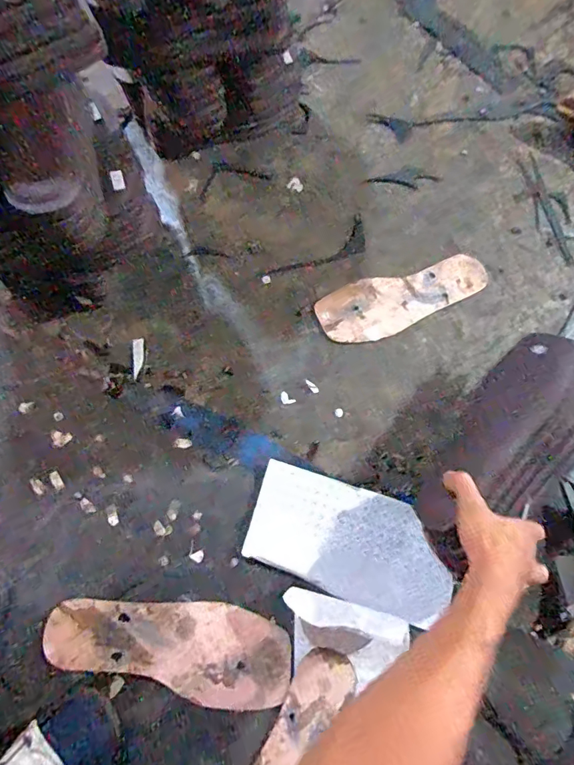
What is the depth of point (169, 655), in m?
0.488
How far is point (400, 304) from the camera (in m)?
0.650
